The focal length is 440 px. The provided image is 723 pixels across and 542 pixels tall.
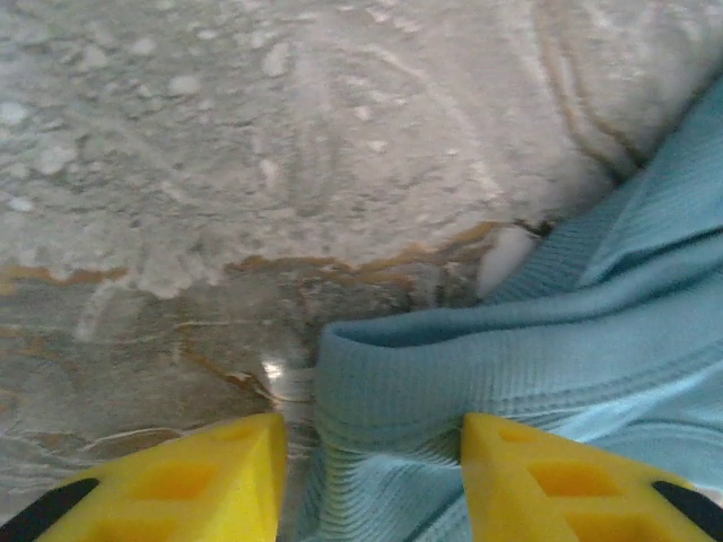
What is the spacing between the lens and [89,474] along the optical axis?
0.215 feet

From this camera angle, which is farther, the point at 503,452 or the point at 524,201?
the point at 524,201

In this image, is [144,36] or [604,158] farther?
[604,158]

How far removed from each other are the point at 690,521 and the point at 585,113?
87 mm

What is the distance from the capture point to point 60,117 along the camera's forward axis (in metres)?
0.067

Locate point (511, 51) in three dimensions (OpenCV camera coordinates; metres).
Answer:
(0.030, -0.046, 0.093)

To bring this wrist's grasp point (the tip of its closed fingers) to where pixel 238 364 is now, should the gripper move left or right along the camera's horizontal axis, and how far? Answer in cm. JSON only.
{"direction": "left", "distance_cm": 2.8}

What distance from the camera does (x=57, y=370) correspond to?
7.8 centimetres

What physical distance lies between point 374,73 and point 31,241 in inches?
2.57

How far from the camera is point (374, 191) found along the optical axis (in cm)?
9.1

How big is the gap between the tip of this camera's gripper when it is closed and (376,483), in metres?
0.010

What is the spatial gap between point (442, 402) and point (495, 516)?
0.022 m

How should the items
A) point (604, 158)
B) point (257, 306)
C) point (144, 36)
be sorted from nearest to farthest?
point (144, 36), point (257, 306), point (604, 158)

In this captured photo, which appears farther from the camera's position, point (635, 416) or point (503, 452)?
point (635, 416)

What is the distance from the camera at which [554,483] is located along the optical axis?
71 mm

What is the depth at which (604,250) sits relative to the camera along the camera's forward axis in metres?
0.096

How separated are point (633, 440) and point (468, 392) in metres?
0.071

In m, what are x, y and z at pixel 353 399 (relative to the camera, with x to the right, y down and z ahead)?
(-0.003, 0.025, 0.086)

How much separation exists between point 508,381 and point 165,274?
6.8 centimetres

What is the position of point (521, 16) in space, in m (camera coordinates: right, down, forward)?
(0.032, -0.053, 0.091)

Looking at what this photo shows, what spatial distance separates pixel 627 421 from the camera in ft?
0.381

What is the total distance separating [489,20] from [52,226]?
89mm

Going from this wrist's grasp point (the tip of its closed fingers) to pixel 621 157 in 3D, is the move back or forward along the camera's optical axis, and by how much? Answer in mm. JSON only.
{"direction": "forward", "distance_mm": 22}

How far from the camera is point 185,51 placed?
70mm

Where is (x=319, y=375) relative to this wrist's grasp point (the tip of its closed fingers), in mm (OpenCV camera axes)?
(-11, -13, 0)

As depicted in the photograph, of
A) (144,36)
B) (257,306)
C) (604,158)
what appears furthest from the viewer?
(604,158)

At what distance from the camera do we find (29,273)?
0.072 meters
